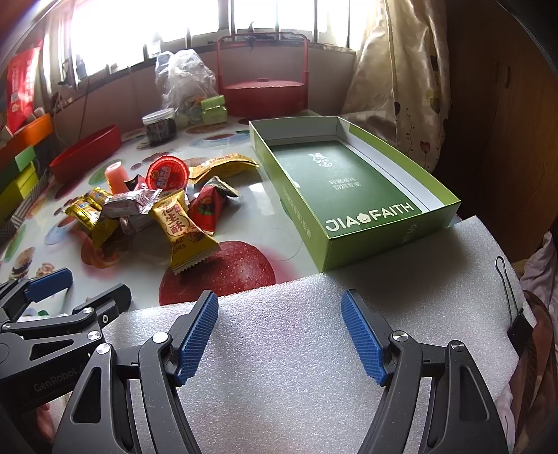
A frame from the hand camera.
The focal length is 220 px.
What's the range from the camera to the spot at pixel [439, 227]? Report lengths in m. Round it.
0.15 m.
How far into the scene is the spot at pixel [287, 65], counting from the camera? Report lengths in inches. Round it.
21 in.
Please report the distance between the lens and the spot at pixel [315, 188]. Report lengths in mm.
210 mm.
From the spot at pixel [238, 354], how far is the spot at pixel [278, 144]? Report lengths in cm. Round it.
27 cm.
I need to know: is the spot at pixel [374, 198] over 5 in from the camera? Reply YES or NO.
YES.
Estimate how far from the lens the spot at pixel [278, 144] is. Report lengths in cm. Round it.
29 cm.
